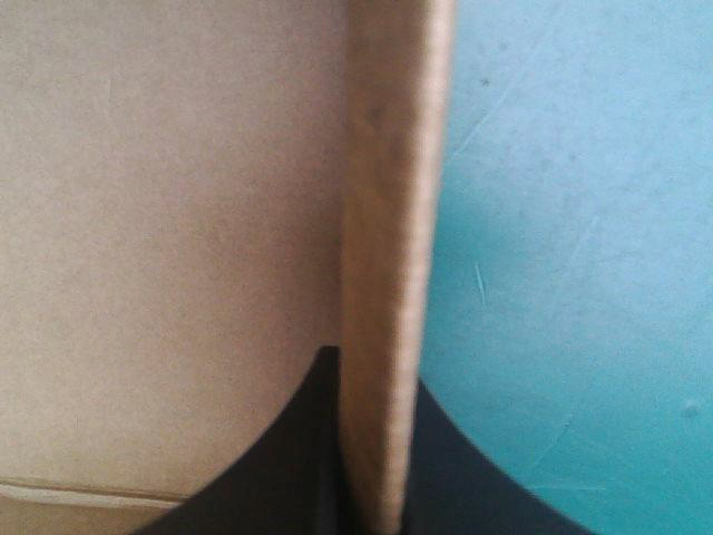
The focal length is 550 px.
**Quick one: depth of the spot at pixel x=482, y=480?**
2.8 in.

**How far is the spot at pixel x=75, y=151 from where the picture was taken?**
6.1 in.

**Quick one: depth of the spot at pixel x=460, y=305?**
6.4 in.

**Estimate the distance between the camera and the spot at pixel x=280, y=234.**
6.2 in.

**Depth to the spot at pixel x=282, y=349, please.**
6.6 in.

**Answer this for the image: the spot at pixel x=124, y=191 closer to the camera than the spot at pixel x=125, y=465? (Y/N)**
Y.

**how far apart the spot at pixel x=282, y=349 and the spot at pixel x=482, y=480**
4.1 in.

